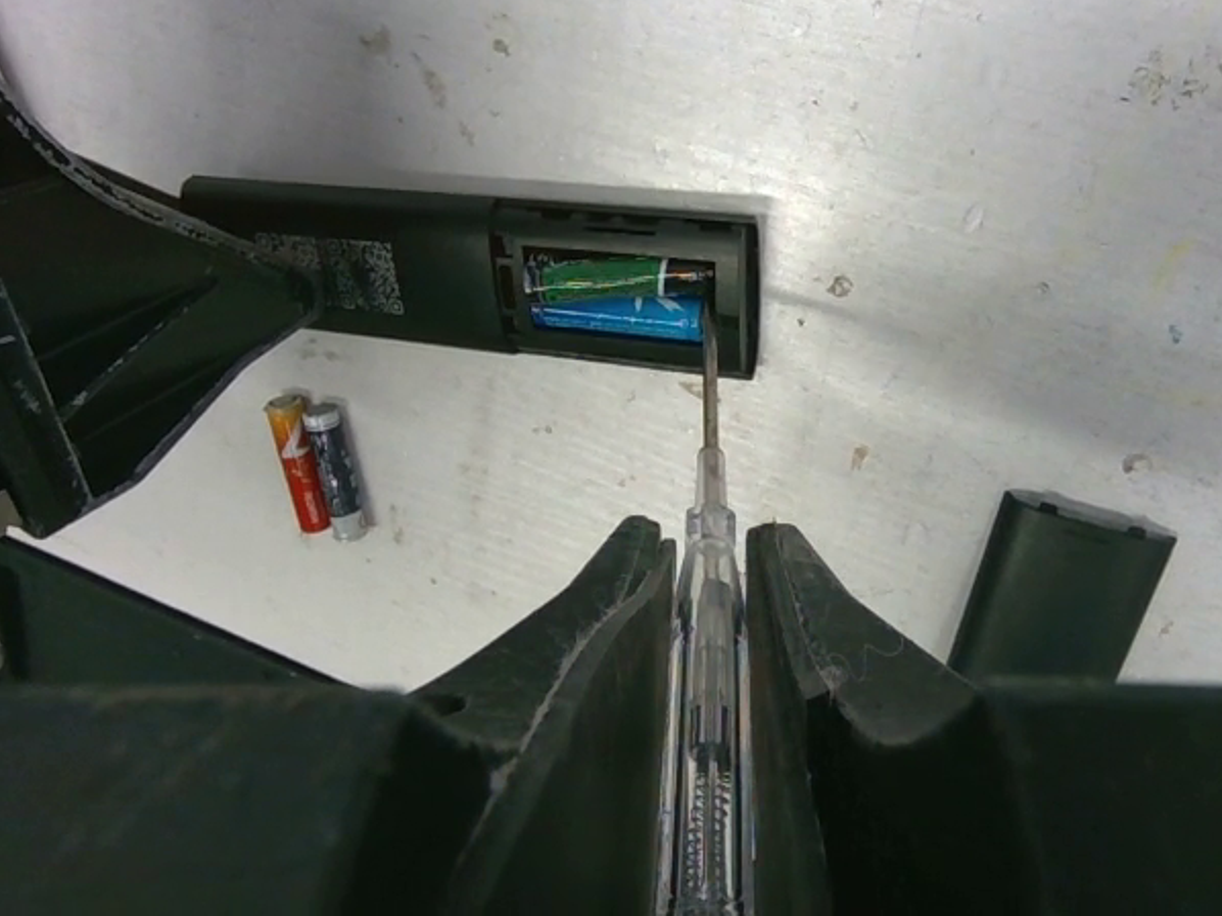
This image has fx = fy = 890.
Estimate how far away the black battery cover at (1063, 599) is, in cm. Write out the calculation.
Physical size ≈ 3.9 cm
Opposite edges: (980, 570), (1138, 626)
Size in the image = √((1138 − 980)² + (626 − 570)²) = 168 px
Distance = focal length × physical size ÷ size in the image = 890 × 3.9 ÷ 168 = 20.7 cm
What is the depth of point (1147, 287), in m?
0.184
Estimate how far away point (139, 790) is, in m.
0.030
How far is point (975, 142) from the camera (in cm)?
18.2
